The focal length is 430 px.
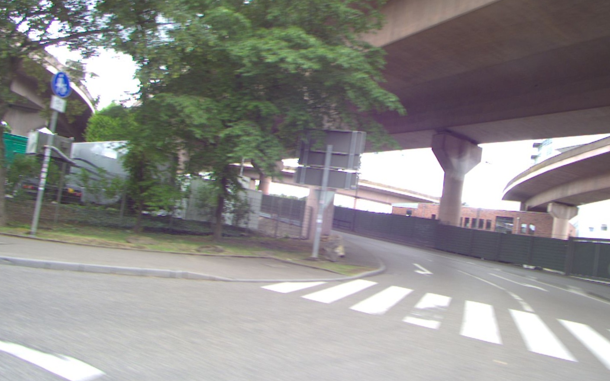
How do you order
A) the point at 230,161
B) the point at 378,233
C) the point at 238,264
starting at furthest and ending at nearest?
the point at 378,233 > the point at 230,161 > the point at 238,264

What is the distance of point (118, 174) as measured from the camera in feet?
71.3

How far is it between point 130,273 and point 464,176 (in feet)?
110

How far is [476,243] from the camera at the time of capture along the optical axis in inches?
1278

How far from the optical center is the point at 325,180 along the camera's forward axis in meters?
14.7

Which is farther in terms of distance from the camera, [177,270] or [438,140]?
[438,140]

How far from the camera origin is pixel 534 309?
10.00m

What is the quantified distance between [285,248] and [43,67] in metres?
11.5

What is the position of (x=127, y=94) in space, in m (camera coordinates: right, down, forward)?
(-5.79, -3.00, 14.78)

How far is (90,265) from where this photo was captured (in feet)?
25.8

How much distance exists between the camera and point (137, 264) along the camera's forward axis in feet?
28.2

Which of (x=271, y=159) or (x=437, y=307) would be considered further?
(x=271, y=159)

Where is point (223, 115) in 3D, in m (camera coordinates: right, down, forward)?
(-2.52, -2.25, 13.82)

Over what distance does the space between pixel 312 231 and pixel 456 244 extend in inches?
511

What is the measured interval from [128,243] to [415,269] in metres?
10.6

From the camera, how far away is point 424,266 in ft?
62.0

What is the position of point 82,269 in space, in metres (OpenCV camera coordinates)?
(-3.86, 1.35, 7.72)

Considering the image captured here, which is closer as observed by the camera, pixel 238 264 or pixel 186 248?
pixel 238 264

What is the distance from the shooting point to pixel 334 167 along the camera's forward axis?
14836mm

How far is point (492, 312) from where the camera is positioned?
8.68 meters

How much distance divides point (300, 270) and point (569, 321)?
6.56m

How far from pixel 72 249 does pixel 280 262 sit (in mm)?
5428

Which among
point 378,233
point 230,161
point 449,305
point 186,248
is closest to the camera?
point 449,305
